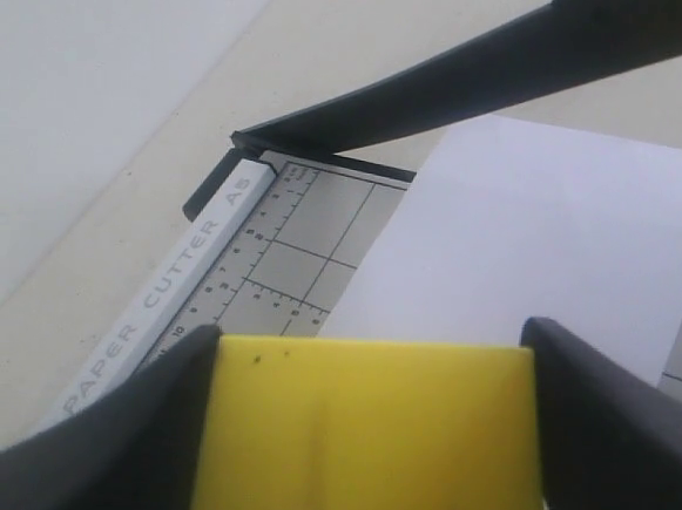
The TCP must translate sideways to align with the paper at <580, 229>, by 7.0 cm right.
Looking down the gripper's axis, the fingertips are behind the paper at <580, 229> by 8.7 cm.
